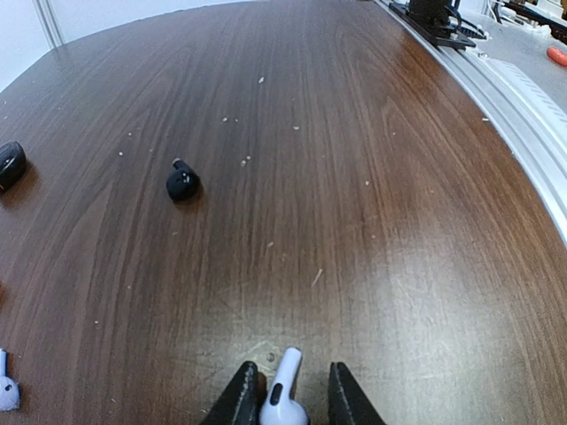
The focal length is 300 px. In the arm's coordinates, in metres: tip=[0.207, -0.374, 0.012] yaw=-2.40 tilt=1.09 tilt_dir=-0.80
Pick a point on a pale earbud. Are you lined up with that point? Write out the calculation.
Pale earbud: pixel (280, 411)
Going straight down, the gripper lands at: (294, 376)
Offset right in the picture ~ -0.004 m
Offset up in the picture ~ -0.014 m
Picture right, in the arm's axes = (cos(yaw), sin(yaw)) = (cos(-2.40), sin(-2.40)) = (-0.737, -0.675)
Picture up, in the arm's axes = (-sin(yaw), cos(yaw)) = (0.675, -0.737)
Move = offset right * picture right + offset up * picture up = -0.004 * (-0.737, -0.675) + (-0.014) * (0.675, -0.737) = (-0.007, 0.013) m
New position = tip + move = (0.207, -0.374) + (-0.007, 0.013) = (0.200, -0.361) m
Length of the move = sqrt((-0.007)**2 + 0.013**2) = 0.015 m
Lined up (within 0.02 m)? 0.015 < 0.02, so yes
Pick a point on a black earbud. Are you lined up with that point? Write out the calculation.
Black earbud: pixel (183, 181)
Going straight down, the gripper lands at: (294, 376)
Offset right in the picture ~ -0.055 m
Offset up in the picture ~ 0.087 m
Picture right, in the arm's axes = (cos(yaw), sin(yaw)) = (cos(-2.40), sin(-2.40)) = (-0.737, -0.675)
Picture up, in the arm's axes = (-sin(yaw), cos(yaw)) = (0.675, -0.737)
Move = offset right * picture right + offset up * picture up = -0.055 * (-0.737, -0.675) + 0.087 * (0.675, -0.737) = (0.099, -0.027) m
New position = tip + move = (0.207, -0.374) + (0.099, -0.027) = (0.306, -0.401) m
Length of the move = sqrt(0.099**2 + (-0.027)**2) = 0.103 m
Lined up (within 0.02 m)? 0.103 >= 0.02, so no
